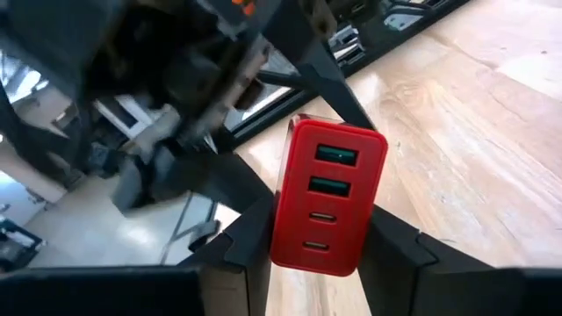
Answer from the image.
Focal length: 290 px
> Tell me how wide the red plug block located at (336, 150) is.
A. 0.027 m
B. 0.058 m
A
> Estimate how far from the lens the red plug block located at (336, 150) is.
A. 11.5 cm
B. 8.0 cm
B
